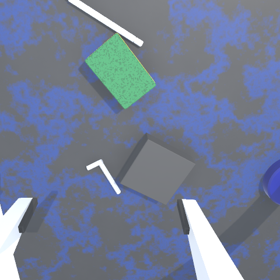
Need the closer of the box at <156, 169> and the pen at <107, 21> to the camera.
(A) the box
(B) the pen
Answer: (B) the pen
Need to know the nearer one: the sponge at <120, 71> or the hex key at <105, 172>.
(A) the sponge
(B) the hex key
Answer: (A) the sponge
What distance is the spot at pixel <256, 97> from the camera at?
(A) 43.6 cm
(B) 87.6 cm
Answer: (A) 43.6 cm
what depth is the spot at pixel <242, 58> at
(A) 199.3 cm
(B) 41.3 cm
(C) 18.8 cm
(D) 90.7 cm
Answer: (B) 41.3 cm
How far is the spot at pixel <187, 76> from me, looking through this camera?
(A) 41.7 cm
(B) 59.6 cm
Answer: (A) 41.7 cm
Give me the depth of the spot at pixel <198, 7>.
(A) 13.3 cm
(B) 7.9 cm
(C) 22.6 cm
(D) 38.2 cm
Answer: (D) 38.2 cm
Does the gap between the lens and the spot at pixel <221, 8> exceed 50 cm?
(A) No
(B) Yes
Answer: (A) No
